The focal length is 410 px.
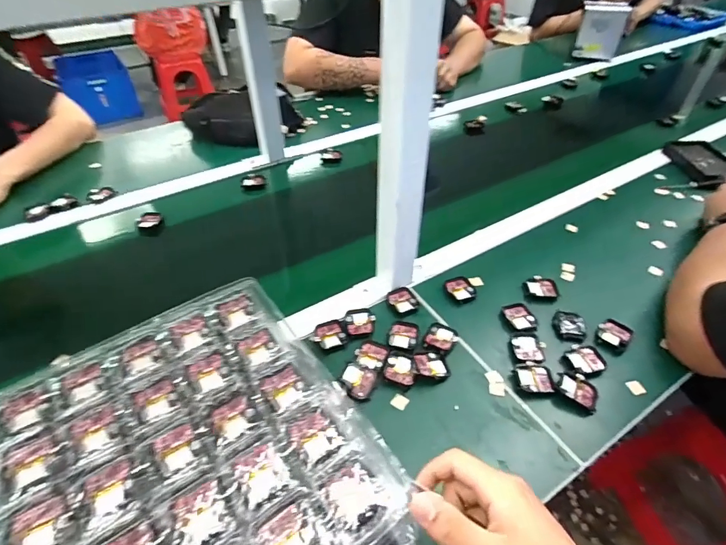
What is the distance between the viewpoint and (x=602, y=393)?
0.48 metres

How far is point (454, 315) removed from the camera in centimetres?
56.6

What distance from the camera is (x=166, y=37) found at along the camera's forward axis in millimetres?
2376

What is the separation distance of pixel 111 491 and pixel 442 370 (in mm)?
340

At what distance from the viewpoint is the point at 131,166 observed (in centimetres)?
97.2

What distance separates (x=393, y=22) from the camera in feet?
1.21

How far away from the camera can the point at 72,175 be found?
907mm

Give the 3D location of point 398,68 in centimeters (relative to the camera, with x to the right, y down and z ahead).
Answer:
(3.4, -19.5, 39.1)

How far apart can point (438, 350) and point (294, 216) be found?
57.4cm

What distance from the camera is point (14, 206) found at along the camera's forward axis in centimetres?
78.4

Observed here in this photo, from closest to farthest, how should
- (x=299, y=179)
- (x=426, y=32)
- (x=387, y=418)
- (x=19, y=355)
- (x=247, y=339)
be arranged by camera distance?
(x=426, y=32) < (x=247, y=339) < (x=387, y=418) < (x=299, y=179) < (x=19, y=355)

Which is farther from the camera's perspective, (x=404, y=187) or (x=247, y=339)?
(x=404, y=187)

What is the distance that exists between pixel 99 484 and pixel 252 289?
0.21m

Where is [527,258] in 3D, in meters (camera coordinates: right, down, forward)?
(0.266, -0.022, 0.661)

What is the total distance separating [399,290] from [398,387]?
0.15 m

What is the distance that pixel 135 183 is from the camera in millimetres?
956

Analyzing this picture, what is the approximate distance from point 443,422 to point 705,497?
3.568 ft

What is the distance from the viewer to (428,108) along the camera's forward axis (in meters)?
0.42

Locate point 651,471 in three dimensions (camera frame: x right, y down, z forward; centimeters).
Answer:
(83.2, 57.2, 117.9)

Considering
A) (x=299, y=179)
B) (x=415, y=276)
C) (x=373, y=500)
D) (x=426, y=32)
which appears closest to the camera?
(x=373, y=500)

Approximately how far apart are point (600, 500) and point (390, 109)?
3.847 ft

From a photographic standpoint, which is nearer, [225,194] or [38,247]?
[225,194]

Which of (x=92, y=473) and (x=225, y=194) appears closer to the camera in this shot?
(x=92, y=473)
